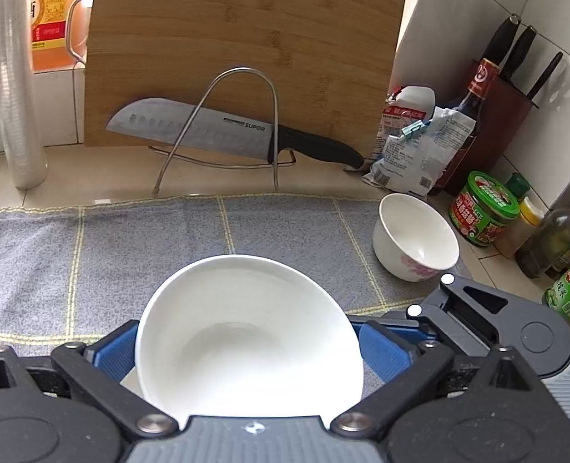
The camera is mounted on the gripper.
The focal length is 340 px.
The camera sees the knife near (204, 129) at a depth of 332 millimetres.
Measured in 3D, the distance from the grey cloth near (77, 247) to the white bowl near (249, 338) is 213 millimetres.
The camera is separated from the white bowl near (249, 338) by 169 millimetres.
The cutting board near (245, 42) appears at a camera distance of 308 millimetres.
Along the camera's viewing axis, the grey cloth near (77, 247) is 278 millimetres out.
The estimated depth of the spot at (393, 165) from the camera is 466 millimetres.
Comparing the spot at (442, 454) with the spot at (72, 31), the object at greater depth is the spot at (72, 31).
